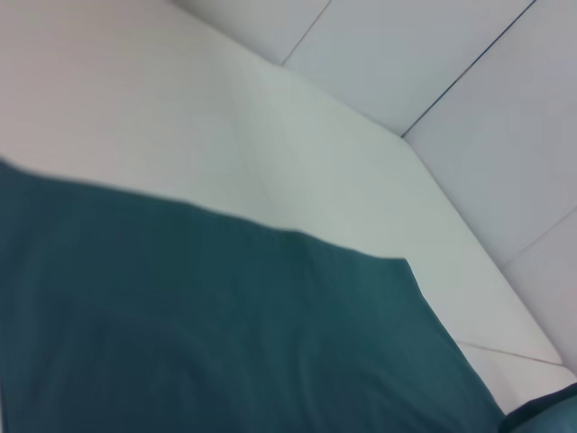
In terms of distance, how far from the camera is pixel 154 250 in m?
0.43

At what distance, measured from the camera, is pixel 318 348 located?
1.573ft

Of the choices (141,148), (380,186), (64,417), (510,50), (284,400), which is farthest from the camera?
(510,50)

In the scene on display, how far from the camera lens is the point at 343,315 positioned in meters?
0.55

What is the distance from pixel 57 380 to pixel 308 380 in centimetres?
20.4

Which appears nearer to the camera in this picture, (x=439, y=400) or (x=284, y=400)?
(x=284, y=400)

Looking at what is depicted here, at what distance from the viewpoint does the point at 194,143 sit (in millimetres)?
593

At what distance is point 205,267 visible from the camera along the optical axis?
0.46 metres

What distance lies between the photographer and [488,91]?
3.641ft

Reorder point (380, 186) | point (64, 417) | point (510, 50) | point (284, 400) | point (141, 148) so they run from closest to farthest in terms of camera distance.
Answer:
point (64, 417) < point (284, 400) < point (141, 148) < point (380, 186) < point (510, 50)

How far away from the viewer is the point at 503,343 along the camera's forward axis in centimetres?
77.2

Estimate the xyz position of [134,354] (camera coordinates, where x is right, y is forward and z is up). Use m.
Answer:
(-0.092, 0.344, -0.084)

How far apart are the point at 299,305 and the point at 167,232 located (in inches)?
5.55

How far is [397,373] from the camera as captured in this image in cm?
53.4

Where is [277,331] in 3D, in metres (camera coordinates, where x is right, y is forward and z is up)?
(-0.005, 0.458, -0.093)

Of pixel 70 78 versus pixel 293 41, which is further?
pixel 293 41

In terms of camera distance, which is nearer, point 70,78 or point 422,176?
point 70,78

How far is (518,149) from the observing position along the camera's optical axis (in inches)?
40.89

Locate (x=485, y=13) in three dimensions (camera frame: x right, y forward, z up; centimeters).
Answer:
(37.7, 103.3, 38.3)

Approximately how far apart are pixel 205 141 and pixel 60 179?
21.8cm

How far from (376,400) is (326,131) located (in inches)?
21.12

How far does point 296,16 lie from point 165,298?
0.65 meters

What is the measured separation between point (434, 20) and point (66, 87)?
727 mm
